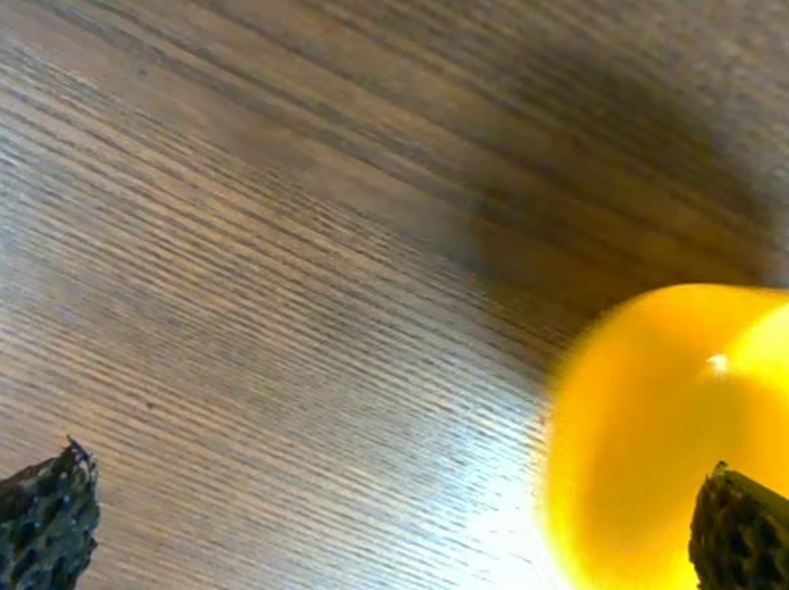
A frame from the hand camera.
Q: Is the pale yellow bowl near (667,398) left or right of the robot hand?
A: right
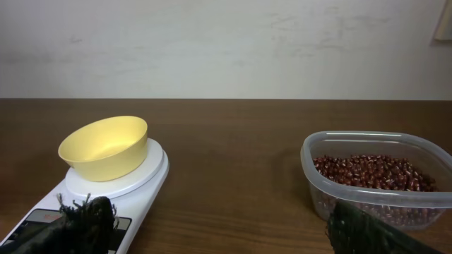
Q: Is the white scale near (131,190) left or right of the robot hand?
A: left
